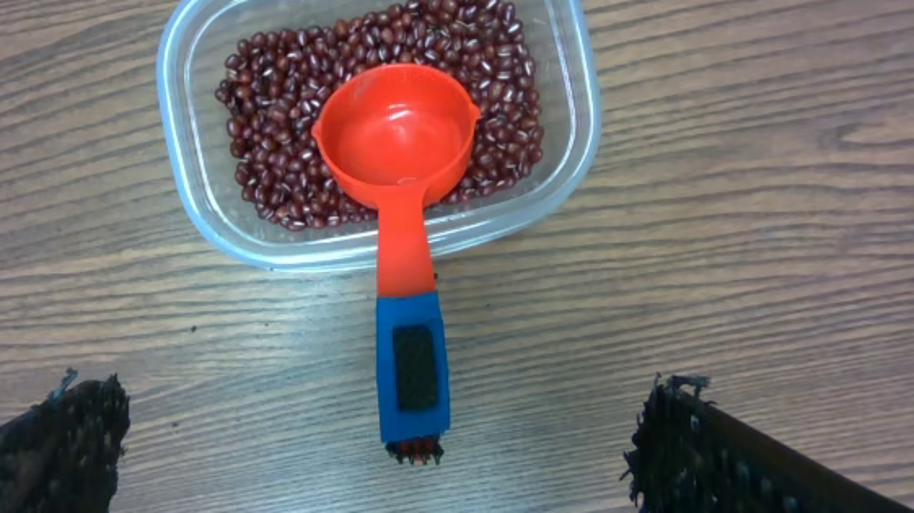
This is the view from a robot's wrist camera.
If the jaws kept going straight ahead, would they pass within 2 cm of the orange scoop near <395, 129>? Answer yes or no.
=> yes
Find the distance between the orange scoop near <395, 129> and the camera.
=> Maybe 23.7 cm.
